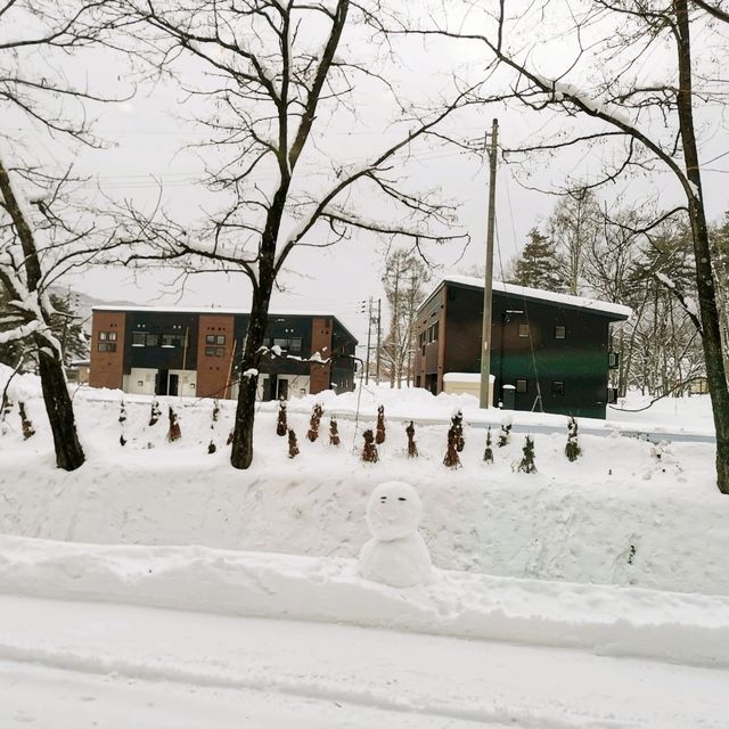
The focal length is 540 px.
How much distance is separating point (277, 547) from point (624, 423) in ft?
48.8

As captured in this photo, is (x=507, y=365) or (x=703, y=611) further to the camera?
(x=507, y=365)

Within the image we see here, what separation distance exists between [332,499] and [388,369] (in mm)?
43506

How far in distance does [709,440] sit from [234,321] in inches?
982

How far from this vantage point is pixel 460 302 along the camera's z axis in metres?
22.4

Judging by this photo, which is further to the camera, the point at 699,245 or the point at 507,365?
the point at 507,365

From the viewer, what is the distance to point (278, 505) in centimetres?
780

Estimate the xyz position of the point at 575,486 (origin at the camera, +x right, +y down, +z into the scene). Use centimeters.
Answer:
(297, 172, 753)

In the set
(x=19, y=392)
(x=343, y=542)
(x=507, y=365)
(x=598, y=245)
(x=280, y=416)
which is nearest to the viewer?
(x=343, y=542)

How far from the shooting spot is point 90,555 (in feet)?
15.7

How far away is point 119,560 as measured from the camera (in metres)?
4.80

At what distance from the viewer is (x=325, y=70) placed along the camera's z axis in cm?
849

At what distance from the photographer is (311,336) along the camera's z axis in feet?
102

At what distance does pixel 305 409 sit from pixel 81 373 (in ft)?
88.7

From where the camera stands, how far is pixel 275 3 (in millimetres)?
7859

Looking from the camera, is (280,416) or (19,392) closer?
(280,416)

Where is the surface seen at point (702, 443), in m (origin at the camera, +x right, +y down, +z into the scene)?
(5.48, 1.28, 8.68)

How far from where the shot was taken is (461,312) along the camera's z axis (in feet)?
73.4

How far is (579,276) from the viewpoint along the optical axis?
31.1 m

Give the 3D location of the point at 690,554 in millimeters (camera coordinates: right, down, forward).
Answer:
(4179, 2428, 6852)

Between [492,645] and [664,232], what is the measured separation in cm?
977

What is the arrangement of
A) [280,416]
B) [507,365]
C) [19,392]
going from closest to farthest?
[280,416], [19,392], [507,365]

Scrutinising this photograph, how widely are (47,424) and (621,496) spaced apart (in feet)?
33.4
